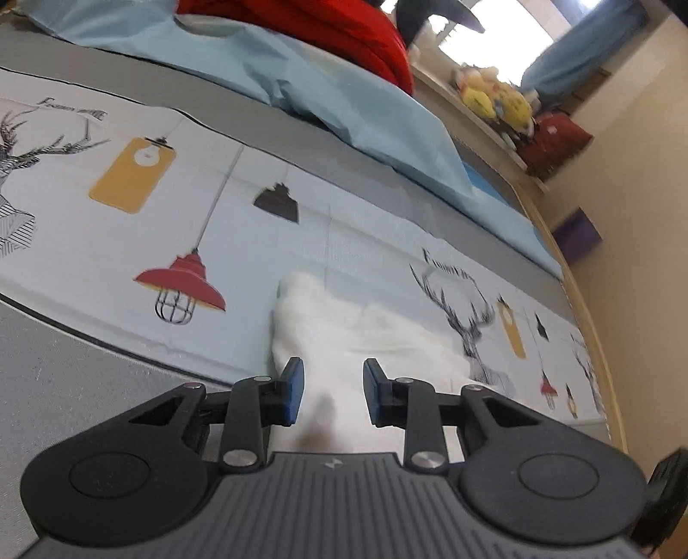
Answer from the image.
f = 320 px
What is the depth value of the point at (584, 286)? 116.9 cm
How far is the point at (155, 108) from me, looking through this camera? 33.9 cm
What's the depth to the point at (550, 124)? 115.0 cm
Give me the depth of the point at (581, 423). 51.6 cm
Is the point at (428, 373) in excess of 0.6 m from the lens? no
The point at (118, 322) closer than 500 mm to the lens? yes
